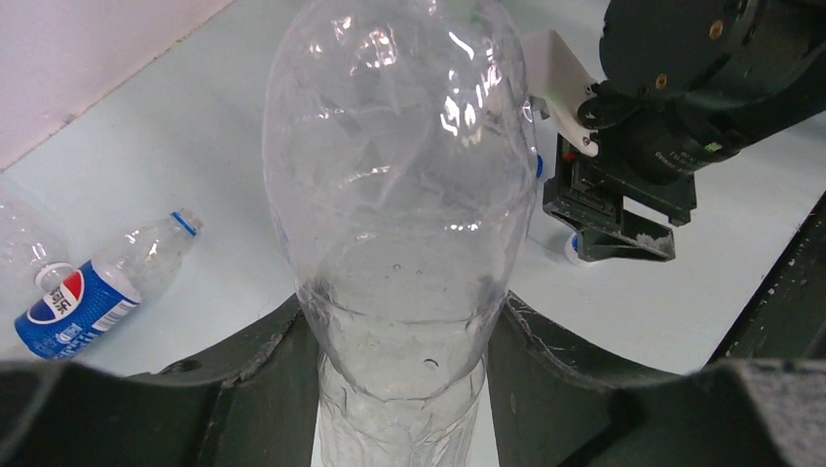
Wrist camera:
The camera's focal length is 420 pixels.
Question: I want to know how far the bottle at x=128, y=274 is from the camera. I need it in mm. Format: JSON
Answer: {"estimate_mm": 379}

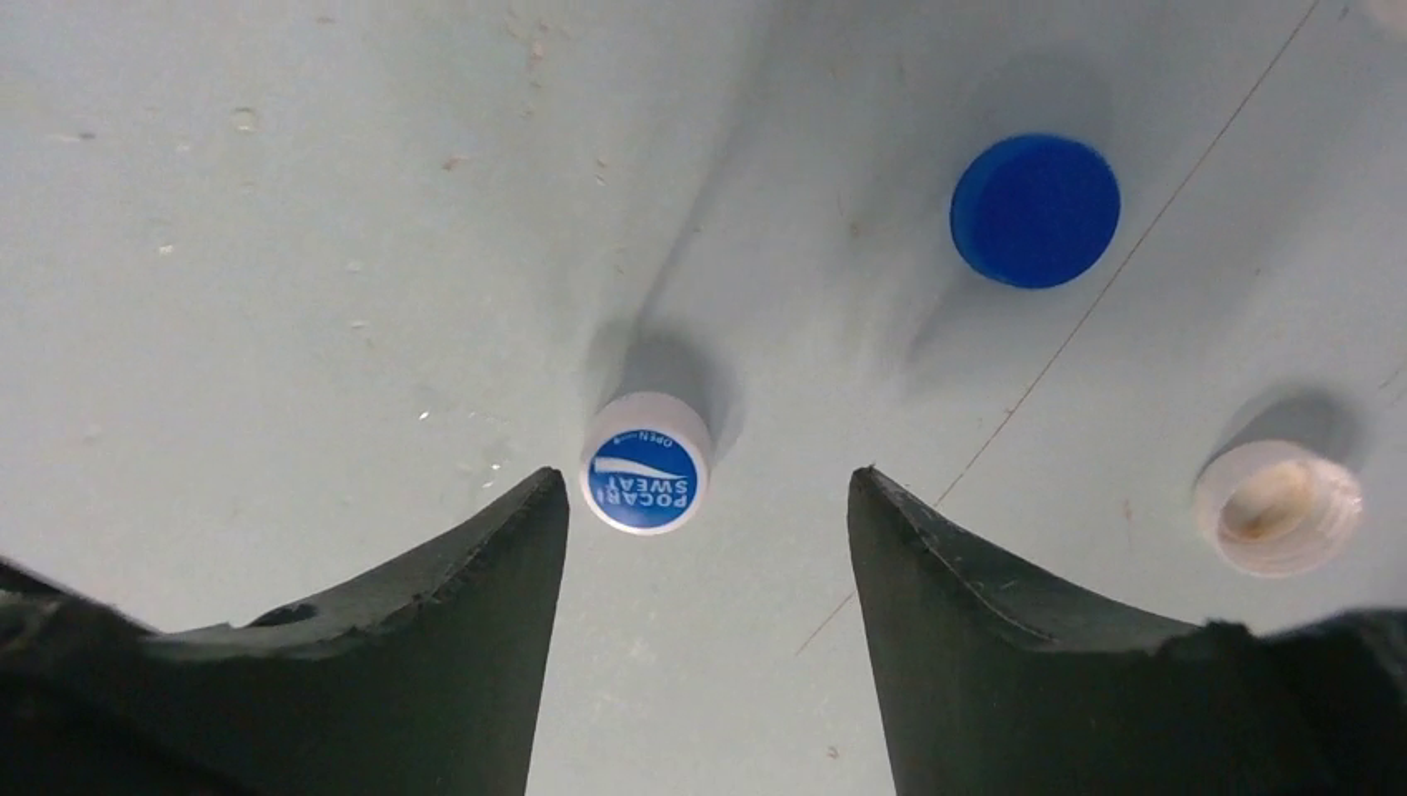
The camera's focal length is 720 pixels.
Question: I want to know how far the white bottle cap at x=647, y=451 is from the camera. I need it in mm. Format: JSON
Answer: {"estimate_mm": 157}

